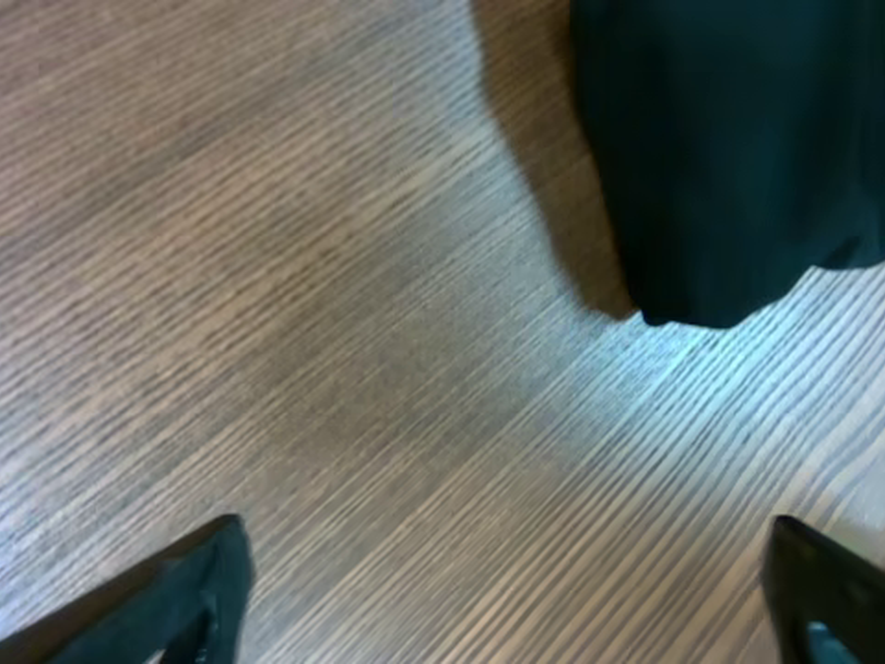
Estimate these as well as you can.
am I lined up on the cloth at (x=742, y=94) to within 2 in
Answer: no
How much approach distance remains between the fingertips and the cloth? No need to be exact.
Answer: 7 in
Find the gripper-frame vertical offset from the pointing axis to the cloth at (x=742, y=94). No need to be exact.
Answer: 2 in up
